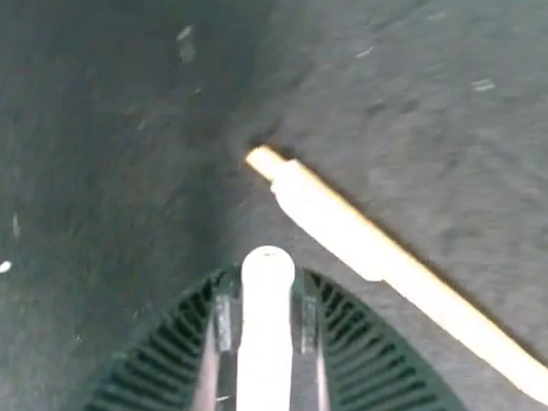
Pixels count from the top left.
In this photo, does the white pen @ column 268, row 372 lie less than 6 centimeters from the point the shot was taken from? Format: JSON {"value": false}
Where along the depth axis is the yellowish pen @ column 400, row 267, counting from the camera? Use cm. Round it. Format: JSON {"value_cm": 18}
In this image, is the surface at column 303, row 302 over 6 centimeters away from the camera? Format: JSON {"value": true}
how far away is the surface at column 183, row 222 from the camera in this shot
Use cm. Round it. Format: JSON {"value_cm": 19}
